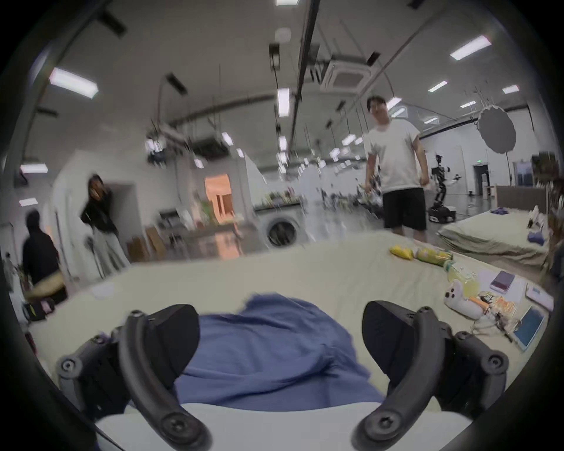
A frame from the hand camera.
From the viewpoint of this photo, the shirt at (x=269, y=350) is 0.9 feet away.
By my estimate, the surface at (x=336, y=323) is 1.1 feet from the camera.
The estimated depth of the surface at (x=213, y=332) from the camera is 1.1 feet.
By my estimate, the surface at (x=183, y=168) is 19.1 feet from the camera.
Relative to the camera, the surface at (x=248, y=227) sits at a depth of 21.4 feet.
The straight-line distance between the shirt at (x=269, y=350) and the surface at (x=213, y=332) is 0.5 feet.
Given the surface at (x=216, y=104) and the surface at (x=345, y=170), the farther one from the lens is the surface at (x=345, y=170).
